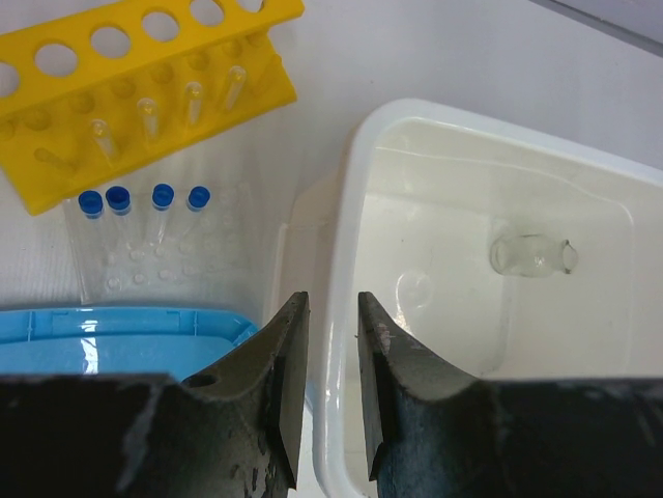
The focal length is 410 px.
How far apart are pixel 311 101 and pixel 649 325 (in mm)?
362

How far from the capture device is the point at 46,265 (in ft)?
0.985

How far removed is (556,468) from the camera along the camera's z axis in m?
0.030

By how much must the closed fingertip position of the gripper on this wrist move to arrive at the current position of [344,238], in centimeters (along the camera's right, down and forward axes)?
(0.6, -2.4, 5.1)

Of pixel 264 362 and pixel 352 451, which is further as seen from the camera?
pixel 352 451

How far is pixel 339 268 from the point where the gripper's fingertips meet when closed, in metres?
0.050

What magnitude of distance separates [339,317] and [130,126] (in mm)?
240

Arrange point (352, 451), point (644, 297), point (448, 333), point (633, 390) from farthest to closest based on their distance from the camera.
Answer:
point (448, 333)
point (644, 297)
point (352, 451)
point (633, 390)

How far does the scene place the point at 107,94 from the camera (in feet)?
1.011

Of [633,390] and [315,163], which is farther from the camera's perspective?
[315,163]

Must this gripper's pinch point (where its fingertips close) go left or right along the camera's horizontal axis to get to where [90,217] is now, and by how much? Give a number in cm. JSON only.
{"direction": "left", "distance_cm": 15.3}

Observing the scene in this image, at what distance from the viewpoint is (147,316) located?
321 mm

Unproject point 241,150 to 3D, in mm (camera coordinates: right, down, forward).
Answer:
(-85, -86, 358)

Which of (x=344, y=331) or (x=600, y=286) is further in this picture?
(x=600, y=286)

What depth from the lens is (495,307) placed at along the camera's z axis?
47.1 centimetres

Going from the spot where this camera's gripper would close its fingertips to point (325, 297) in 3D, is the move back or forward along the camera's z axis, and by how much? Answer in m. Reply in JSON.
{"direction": "forward", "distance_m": 0.049}

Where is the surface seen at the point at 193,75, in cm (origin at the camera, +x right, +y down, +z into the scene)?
(-11.9, -14.3, 33.2)

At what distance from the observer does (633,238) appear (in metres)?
0.362

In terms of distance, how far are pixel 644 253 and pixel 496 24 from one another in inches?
12.00

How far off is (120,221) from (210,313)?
0.103m

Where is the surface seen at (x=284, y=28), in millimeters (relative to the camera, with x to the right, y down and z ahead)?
(-49, -204, 373)

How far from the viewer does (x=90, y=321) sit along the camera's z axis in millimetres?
304

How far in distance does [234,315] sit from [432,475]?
1.030ft

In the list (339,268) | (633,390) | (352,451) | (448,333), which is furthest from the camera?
(448,333)

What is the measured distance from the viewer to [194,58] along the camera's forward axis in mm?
331

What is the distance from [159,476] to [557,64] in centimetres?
61.6

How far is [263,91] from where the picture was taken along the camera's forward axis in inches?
13.99
